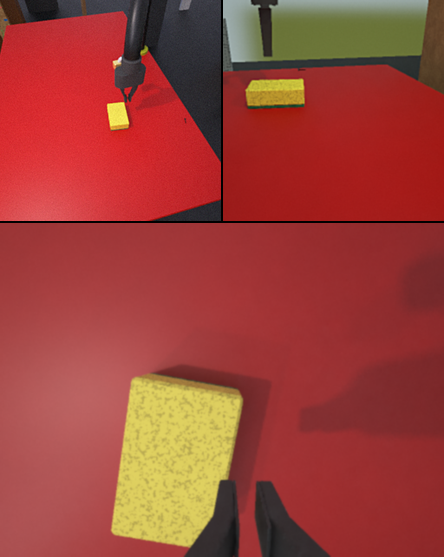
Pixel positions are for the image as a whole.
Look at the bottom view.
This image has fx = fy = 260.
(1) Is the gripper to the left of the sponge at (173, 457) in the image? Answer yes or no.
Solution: No.
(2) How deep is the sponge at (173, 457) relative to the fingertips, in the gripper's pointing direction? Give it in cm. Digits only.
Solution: 5.1
